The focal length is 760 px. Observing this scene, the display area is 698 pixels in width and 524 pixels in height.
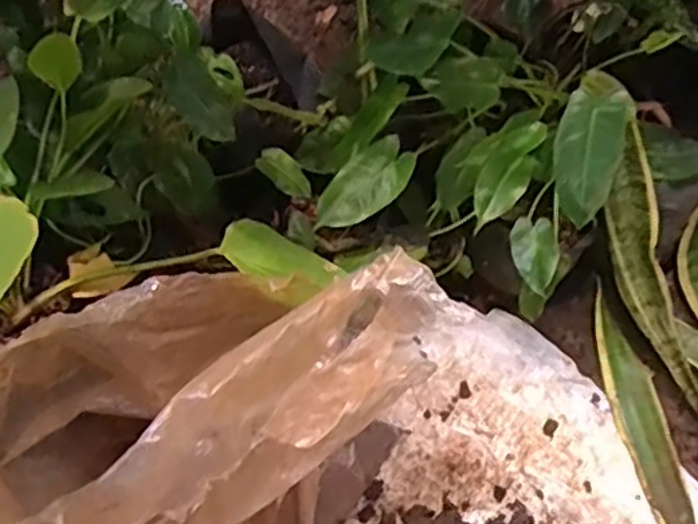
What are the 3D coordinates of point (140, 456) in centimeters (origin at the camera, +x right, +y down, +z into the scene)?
(-11.6, 10.8, 41.4)

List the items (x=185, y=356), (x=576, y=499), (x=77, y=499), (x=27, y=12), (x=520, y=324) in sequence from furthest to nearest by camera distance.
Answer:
(x=520, y=324)
(x=576, y=499)
(x=27, y=12)
(x=185, y=356)
(x=77, y=499)

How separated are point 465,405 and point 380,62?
1.022 ft

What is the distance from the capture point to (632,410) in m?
0.707

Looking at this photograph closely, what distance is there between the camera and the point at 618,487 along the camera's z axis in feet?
2.189

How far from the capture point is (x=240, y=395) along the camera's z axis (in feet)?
1.481

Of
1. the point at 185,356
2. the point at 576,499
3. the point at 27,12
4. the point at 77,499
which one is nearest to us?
the point at 77,499

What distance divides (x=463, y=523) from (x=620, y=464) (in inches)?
6.00

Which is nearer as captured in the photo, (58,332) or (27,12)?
(58,332)

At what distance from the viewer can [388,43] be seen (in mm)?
605

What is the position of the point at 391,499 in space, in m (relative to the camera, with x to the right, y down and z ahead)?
(0.036, 0.205, 0.650)

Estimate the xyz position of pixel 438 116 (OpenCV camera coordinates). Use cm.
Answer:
(8.2, -13.5, 71.7)

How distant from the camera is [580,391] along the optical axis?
2.330ft

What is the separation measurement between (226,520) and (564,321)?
1.336 feet

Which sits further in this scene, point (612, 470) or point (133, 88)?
point (612, 470)

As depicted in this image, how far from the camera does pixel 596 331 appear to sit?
735mm

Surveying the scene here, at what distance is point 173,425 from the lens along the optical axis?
0.427 metres

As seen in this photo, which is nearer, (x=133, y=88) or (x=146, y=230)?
(x=133, y=88)

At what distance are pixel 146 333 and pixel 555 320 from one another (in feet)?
1.407

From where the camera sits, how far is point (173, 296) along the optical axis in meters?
0.479

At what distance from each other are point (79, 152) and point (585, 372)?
0.487m

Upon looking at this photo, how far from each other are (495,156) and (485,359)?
0.209m

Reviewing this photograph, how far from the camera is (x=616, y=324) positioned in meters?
0.738
